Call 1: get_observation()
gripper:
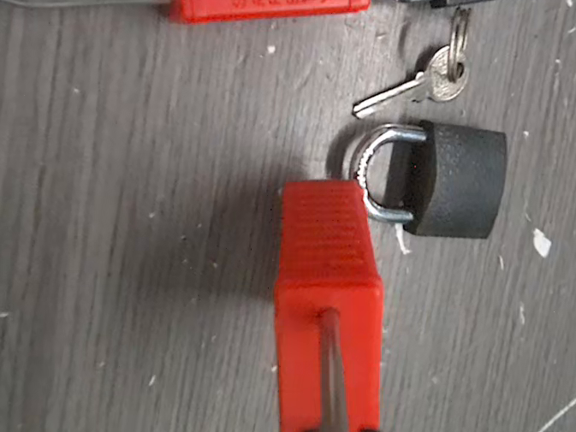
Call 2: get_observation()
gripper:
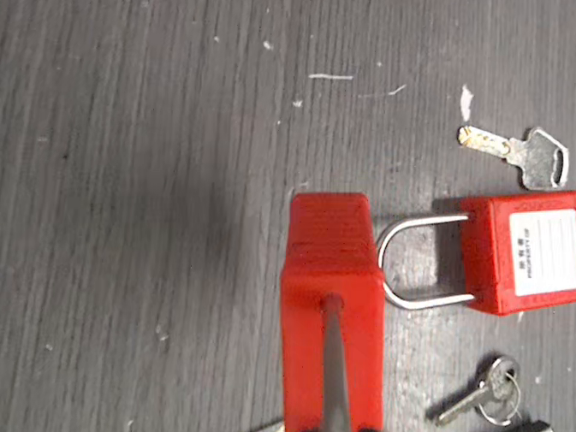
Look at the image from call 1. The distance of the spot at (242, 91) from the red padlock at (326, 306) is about 6.3 cm.
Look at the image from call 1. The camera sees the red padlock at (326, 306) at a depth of 10.8 cm.
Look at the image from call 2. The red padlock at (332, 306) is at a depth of 10.9 cm.
